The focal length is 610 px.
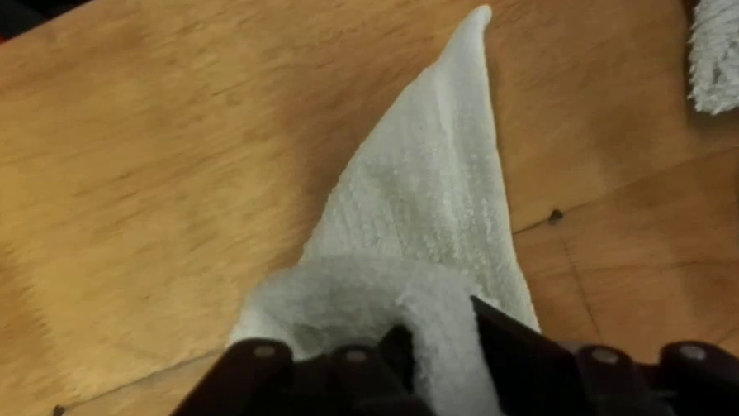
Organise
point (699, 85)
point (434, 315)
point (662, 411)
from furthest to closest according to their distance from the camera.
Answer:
point (699, 85) > point (434, 315) > point (662, 411)

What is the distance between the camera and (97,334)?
0.777 feet

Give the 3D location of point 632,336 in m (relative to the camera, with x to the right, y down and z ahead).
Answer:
(0.100, 0.049, 0.234)

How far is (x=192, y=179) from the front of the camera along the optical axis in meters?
0.235

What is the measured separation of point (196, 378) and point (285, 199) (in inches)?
3.16

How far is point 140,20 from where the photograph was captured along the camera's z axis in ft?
0.768

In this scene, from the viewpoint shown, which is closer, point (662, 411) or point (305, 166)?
point (662, 411)

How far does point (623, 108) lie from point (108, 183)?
7.81 inches

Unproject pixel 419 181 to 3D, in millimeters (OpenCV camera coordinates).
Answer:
(17, -9, 214)

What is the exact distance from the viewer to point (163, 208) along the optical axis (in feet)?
0.771

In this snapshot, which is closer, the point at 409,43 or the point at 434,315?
the point at 434,315

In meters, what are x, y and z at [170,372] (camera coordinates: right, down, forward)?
(-0.080, 0.066, 0.237)

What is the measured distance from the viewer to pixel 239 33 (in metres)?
0.233

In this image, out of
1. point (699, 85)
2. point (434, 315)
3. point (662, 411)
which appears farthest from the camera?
point (699, 85)

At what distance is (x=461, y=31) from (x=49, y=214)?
0.570ft

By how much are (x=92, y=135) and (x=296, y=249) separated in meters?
0.092

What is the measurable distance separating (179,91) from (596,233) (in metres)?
0.168

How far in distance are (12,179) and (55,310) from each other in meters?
0.055

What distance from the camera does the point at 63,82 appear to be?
235mm

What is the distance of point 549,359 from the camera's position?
12.4cm

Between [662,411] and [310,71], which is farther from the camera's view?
[310,71]

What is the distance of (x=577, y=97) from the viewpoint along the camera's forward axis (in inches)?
9.11

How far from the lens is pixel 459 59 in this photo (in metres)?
0.219
